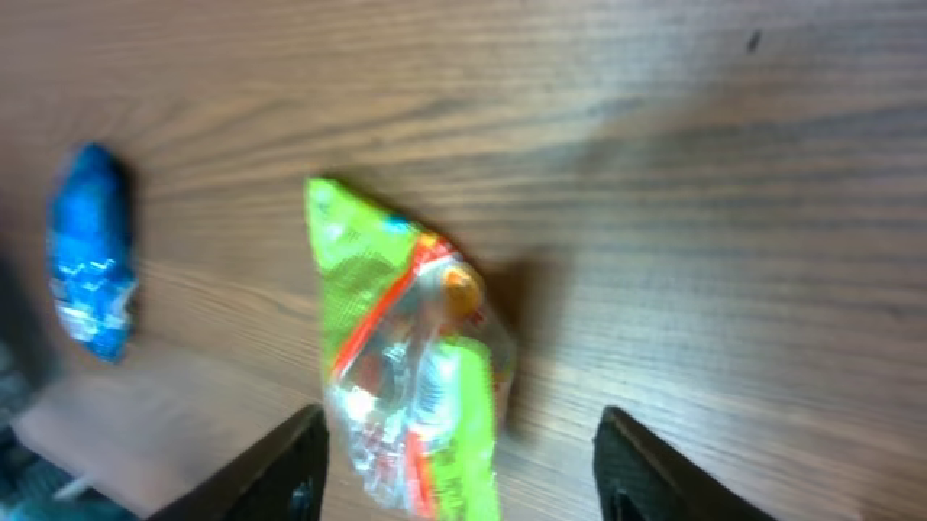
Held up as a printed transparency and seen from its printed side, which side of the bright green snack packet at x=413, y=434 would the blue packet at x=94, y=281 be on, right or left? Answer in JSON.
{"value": "left"}
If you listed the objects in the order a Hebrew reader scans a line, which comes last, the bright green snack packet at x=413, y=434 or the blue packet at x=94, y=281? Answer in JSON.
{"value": "the blue packet"}
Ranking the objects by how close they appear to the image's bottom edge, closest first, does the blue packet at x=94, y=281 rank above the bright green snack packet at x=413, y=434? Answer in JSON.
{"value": "no"}
